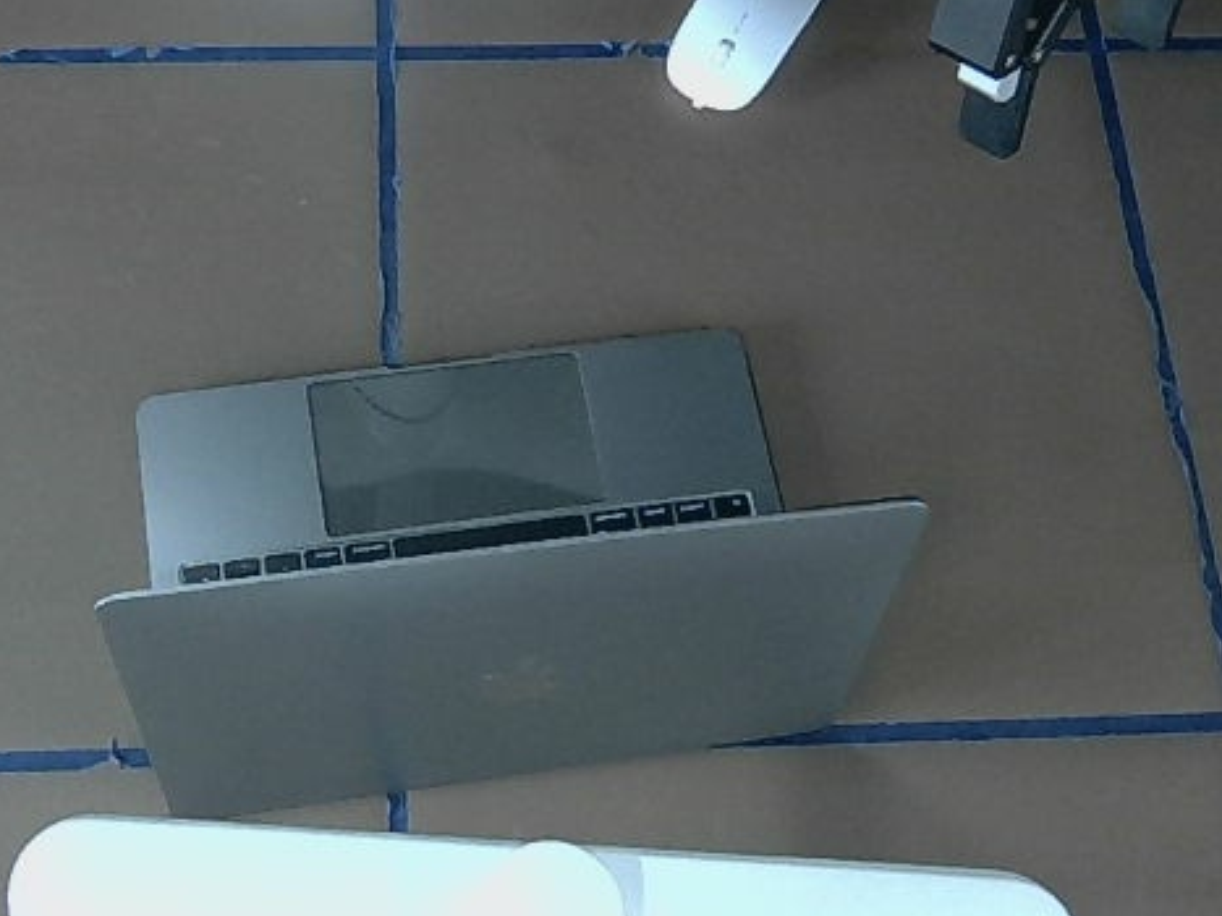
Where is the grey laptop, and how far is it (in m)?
(409, 582), 0.653 m
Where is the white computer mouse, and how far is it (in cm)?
(744, 22), 98.6 cm
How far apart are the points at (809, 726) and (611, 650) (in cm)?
16.3
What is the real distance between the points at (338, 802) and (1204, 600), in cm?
43.3
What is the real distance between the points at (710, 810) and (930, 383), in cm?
25.8
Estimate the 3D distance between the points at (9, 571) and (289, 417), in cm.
15.3
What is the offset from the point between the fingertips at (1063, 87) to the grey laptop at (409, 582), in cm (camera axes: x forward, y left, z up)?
1.5, 23.2, -17.5
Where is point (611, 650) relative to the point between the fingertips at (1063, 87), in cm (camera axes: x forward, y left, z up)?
8.1, 15.6, -20.4
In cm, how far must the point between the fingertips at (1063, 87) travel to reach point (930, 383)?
30.2
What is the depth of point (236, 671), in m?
0.686
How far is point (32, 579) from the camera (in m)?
0.860
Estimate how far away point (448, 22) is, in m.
1.011
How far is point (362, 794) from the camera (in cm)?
82.0
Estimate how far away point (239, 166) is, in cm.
96.4
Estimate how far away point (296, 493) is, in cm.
87.8
